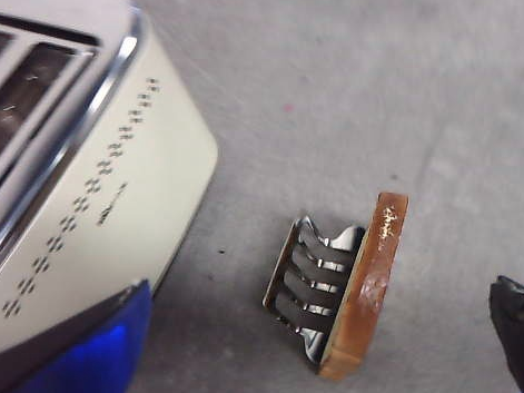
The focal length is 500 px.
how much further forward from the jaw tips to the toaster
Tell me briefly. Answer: 0.178 m more.
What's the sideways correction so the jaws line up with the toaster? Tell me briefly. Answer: Something like 0.140 m left.
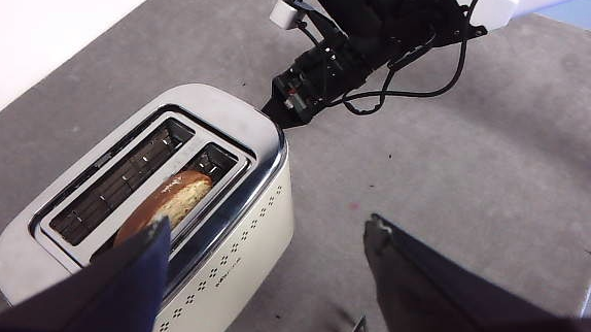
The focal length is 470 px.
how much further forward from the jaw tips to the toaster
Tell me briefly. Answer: 0.210 m more.
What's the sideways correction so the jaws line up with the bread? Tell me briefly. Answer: Something like 0.077 m left.
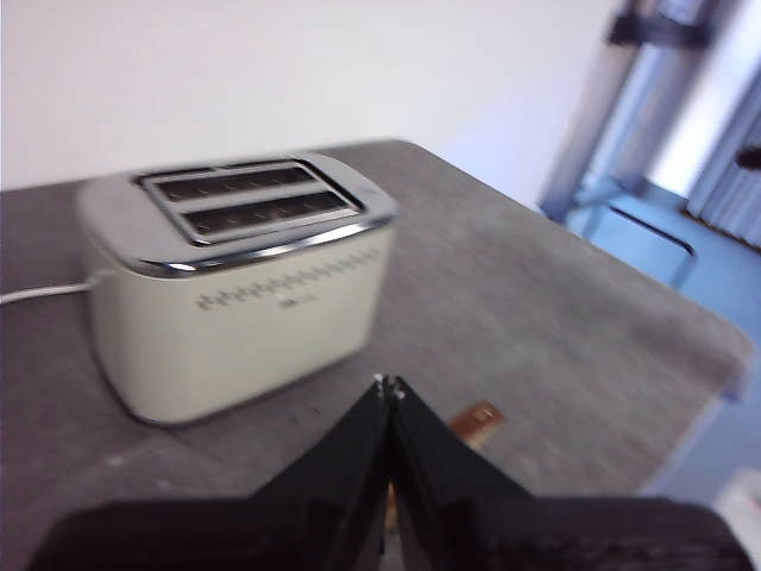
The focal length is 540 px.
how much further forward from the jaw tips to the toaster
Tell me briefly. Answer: 0.253 m more.
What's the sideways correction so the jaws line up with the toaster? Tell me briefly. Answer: Something like 0.110 m left.
